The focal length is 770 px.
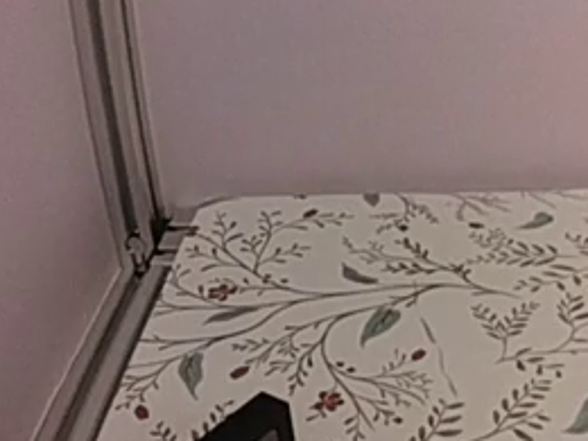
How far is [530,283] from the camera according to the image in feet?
1.299

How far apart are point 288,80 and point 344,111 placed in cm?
4.2

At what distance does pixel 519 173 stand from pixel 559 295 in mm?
131

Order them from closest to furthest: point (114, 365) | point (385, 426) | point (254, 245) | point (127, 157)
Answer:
point (385, 426) → point (114, 365) → point (254, 245) → point (127, 157)

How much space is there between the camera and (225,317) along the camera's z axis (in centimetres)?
40.0

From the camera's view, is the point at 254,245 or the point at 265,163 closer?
the point at 254,245

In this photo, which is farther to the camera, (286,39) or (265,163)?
(265,163)

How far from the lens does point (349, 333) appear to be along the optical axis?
1.242 feet

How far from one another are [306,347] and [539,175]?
8.52 inches

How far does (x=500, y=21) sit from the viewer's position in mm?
447

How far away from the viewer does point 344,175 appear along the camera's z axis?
1.673ft

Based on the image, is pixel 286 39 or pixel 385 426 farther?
pixel 286 39

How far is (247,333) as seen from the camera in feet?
1.266

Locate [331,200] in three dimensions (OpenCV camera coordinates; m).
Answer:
(0.024, -0.013, 0.498)

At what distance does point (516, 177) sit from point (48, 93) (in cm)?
30.0

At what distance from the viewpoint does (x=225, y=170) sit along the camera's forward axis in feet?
1.709

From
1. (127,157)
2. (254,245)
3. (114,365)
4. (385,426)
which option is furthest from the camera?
(127,157)

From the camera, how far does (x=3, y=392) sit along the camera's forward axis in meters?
0.360

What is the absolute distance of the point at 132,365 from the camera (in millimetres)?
372

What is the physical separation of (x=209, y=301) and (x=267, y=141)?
0.136 m

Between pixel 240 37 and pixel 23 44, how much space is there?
142 mm

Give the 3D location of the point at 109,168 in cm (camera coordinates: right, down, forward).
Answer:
(-12.2, -3.3, 50.1)

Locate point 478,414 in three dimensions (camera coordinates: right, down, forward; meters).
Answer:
(0.077, 0.084, 0.317)
